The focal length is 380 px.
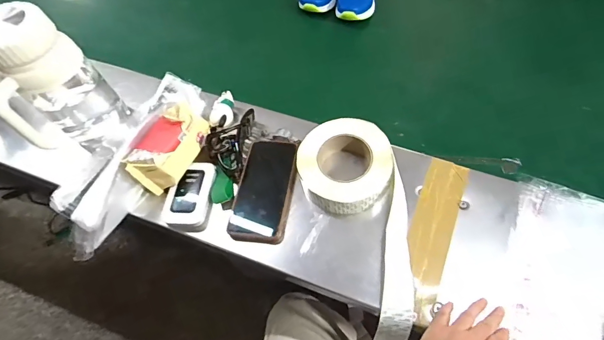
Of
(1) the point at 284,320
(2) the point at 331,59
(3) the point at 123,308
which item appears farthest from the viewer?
(3) the point at 123,308

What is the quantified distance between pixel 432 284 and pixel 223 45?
2.269 ft

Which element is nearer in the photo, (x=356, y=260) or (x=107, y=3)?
(x=356, y=260)

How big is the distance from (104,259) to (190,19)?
88.1cm

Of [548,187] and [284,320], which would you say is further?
[284,320]

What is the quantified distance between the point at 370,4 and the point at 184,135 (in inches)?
18.31

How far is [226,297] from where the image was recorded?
1.27 metres

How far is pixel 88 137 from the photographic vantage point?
0.66m

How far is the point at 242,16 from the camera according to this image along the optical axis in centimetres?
88.3

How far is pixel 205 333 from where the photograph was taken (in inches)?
49.39

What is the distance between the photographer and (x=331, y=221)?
541 mm

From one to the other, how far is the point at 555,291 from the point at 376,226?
0.26 metres

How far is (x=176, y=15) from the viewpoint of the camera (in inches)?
35.60

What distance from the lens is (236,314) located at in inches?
49.19

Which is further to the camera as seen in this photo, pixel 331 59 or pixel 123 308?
pixel 123 308

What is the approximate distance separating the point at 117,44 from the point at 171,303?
2.698 ft

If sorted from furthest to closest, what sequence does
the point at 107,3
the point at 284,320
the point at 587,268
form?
the point at 107,3 → the point at 284,320 → the point at 587,268

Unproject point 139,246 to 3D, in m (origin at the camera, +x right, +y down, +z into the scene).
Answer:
(-0.540, 0.260, 1.361)

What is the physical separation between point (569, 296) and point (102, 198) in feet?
2.10

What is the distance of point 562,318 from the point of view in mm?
480

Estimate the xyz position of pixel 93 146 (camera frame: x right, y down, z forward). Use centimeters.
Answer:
(-33.5, -3.9, 66.4)

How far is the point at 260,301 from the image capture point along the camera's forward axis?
123.4cm

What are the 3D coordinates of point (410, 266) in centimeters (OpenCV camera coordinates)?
(14.6, 12.8, 48.9)
